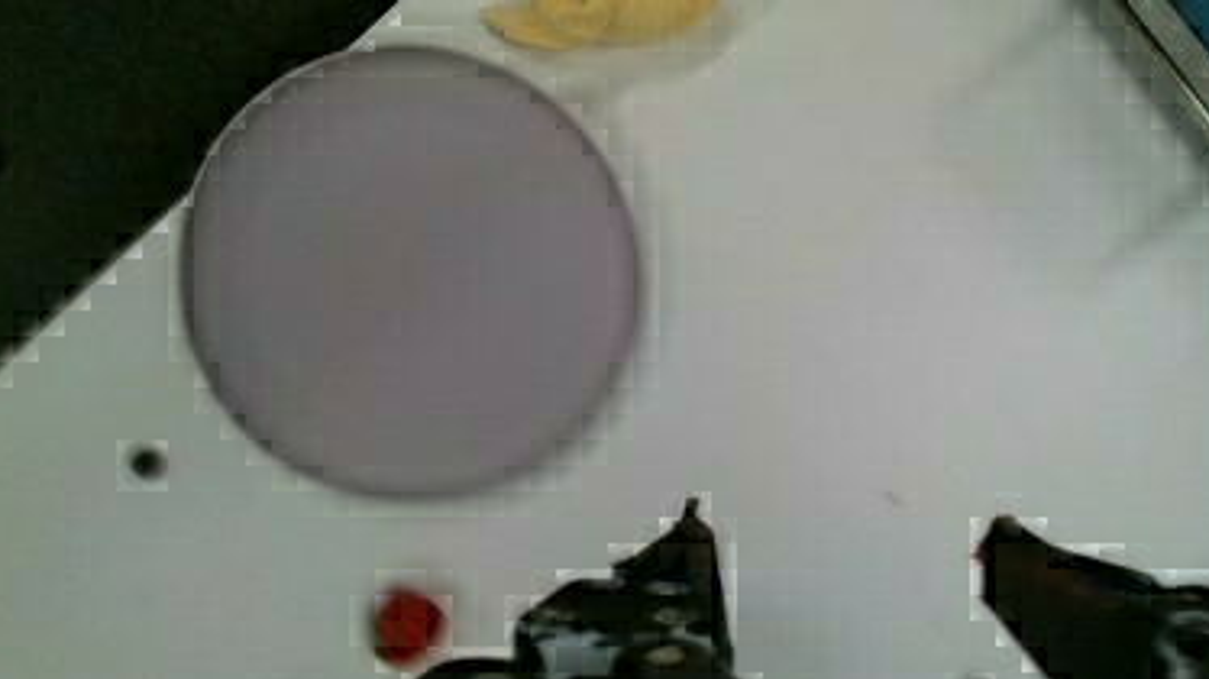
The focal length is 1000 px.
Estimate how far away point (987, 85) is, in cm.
57.6
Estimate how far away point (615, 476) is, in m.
0.563
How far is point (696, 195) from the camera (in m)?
0.569
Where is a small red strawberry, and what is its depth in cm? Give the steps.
Location: (405, 622)
Edge pixels: (375, 653), (430, 599)
Size in pixels = √((430 - 375)² + (653 - 599)²) = 77 px
Real size ≈ 4.3 cm
Distance = focal length × real size / size in pixels = 1000 × 4.3 / 77 = 55.8 cm
